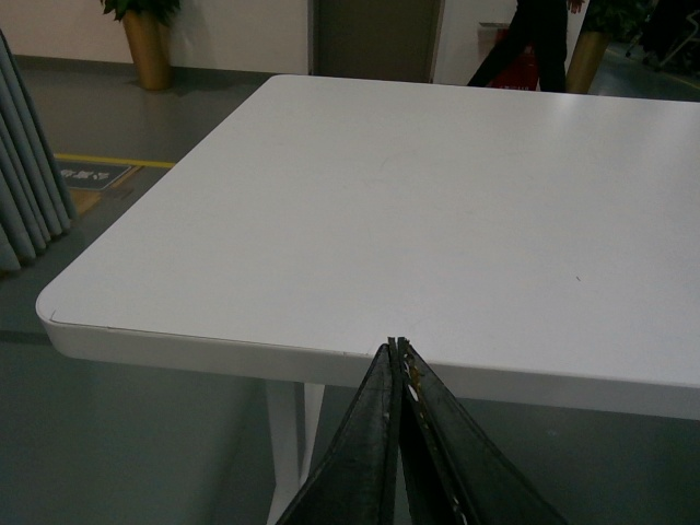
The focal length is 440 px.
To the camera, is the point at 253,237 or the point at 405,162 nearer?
the point at 253,237

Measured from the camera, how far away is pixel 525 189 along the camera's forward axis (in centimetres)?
39.8

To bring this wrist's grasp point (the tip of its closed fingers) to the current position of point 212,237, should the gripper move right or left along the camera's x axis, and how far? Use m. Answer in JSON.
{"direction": "left", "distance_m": 0.105}

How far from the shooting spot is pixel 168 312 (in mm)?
239

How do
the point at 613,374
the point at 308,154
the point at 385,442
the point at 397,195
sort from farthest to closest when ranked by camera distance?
the point at 308,154, the point at 397,195, the point at 613,374, the point at 385,442

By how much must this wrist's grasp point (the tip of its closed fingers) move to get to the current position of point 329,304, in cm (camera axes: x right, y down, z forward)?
(-2.0, -0.1, 14.9)

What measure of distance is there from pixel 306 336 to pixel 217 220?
145 millimetres

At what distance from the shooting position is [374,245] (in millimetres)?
307

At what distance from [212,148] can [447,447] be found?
0.443 metres

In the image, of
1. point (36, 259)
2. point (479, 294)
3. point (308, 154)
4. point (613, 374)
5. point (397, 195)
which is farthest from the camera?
point (36, 259)

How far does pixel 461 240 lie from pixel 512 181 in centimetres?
13.6

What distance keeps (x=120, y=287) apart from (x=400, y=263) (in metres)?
0.172

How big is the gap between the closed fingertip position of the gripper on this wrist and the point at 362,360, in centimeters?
12.1

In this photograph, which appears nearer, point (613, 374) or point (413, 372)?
point (413, 372)

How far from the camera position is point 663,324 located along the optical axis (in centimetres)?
25.0

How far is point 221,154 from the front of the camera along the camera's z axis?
1.441 feet

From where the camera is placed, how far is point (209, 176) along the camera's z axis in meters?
0.394

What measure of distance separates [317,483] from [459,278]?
0.756 feet

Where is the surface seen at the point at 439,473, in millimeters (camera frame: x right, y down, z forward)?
(14, 31, 67)

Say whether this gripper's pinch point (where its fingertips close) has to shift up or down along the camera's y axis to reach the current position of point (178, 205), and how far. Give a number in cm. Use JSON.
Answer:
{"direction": "up", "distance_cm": 7.2}

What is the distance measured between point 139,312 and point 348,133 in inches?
13.63

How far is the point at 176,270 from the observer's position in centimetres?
27.2

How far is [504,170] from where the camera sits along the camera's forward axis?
43.7 centimetres

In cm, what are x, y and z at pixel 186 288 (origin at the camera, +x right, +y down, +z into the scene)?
(-9.6, 1.1, 25.7)

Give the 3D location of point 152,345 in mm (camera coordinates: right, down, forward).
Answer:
(-104, 40, 229)

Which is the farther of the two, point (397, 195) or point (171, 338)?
point (397, 195)

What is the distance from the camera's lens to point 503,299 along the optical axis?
10.30 inches
